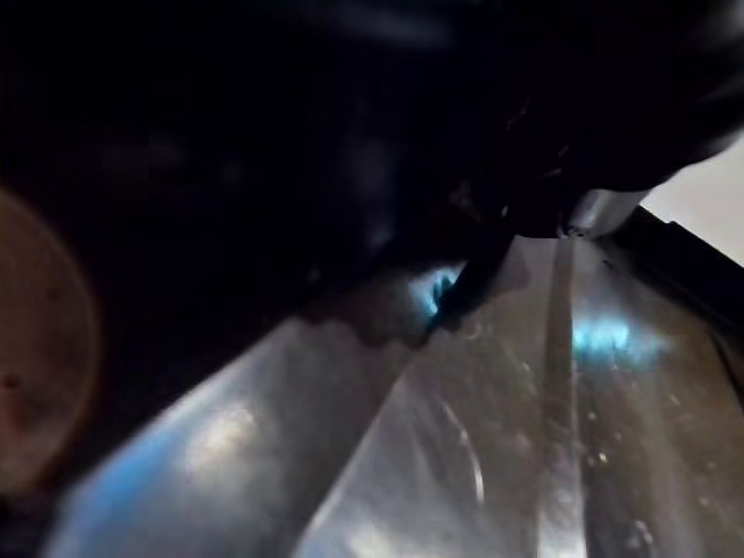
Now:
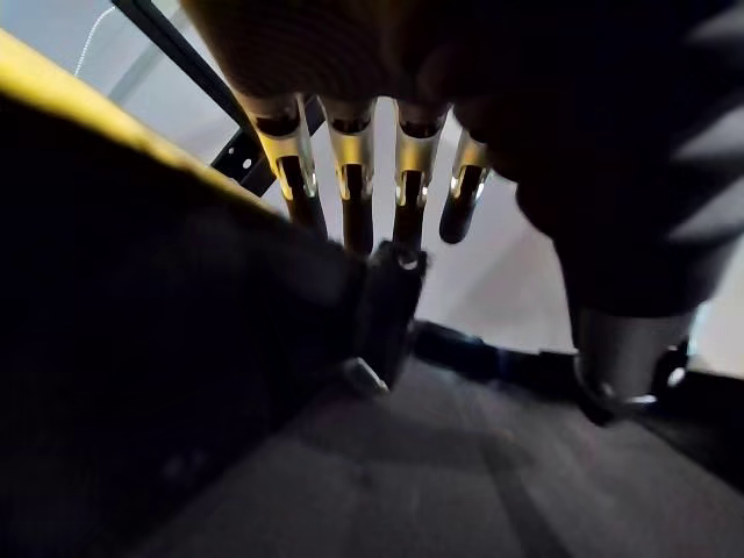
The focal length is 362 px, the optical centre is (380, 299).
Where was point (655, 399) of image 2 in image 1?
moved
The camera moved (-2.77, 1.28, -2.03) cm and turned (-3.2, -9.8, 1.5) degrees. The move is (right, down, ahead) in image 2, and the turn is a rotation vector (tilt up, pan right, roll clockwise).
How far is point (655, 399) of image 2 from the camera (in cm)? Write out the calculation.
In image 1: it moved, so can't triangulate
Estimated depth ≈ 8.2 cm
